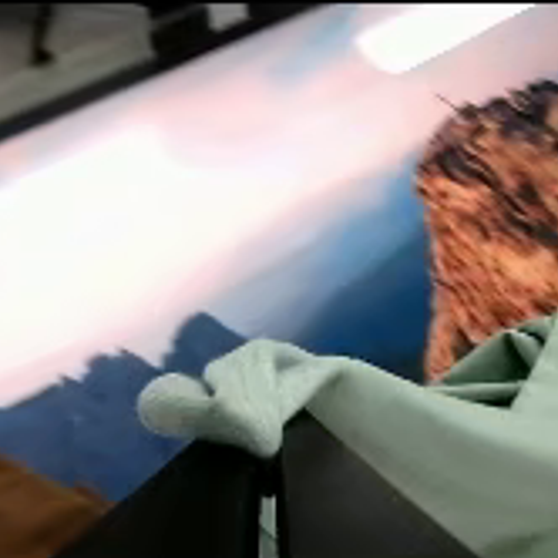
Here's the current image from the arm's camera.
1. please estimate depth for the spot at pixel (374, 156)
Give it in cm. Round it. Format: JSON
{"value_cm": 95}
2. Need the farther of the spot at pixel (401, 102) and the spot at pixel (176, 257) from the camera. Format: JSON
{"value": "spot at pixel (401, 102)"}
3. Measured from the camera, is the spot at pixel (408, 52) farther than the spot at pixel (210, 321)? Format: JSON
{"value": true}
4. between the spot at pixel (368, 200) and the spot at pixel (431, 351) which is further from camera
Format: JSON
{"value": "spot at pixel (368, 200)"}
